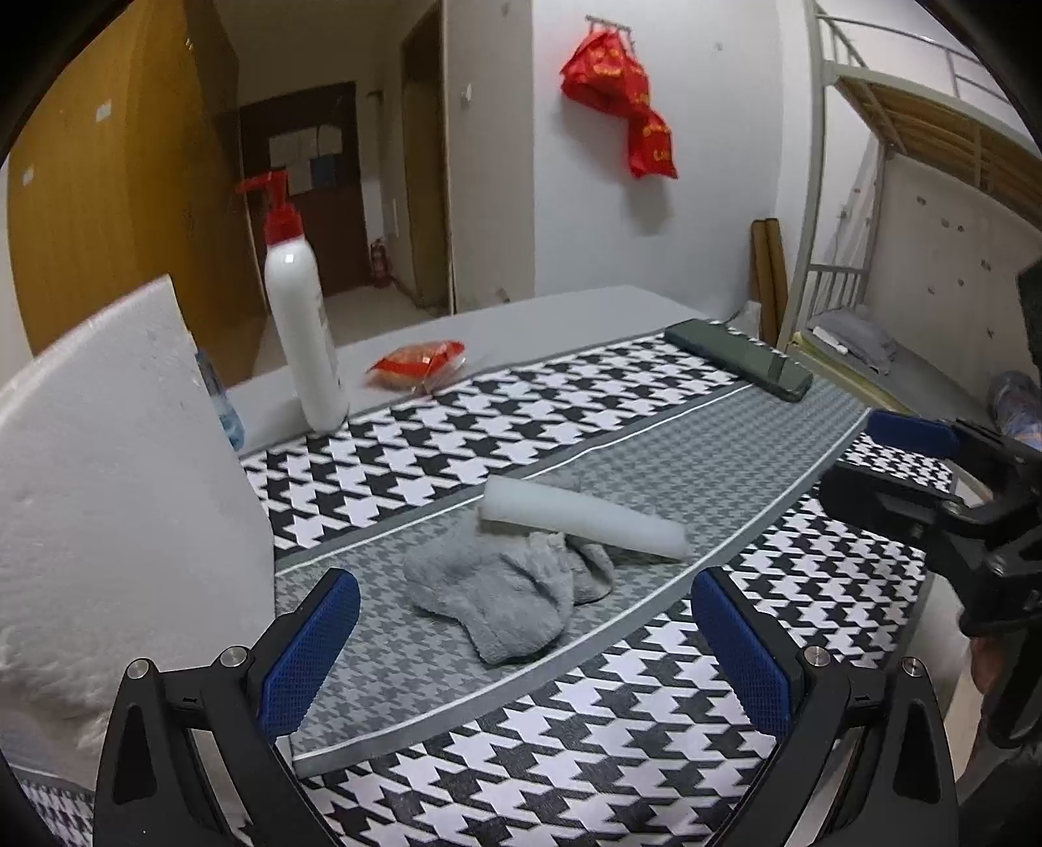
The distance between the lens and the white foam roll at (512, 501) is 7.1 inches.
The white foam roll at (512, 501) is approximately 0.8 inches in width.
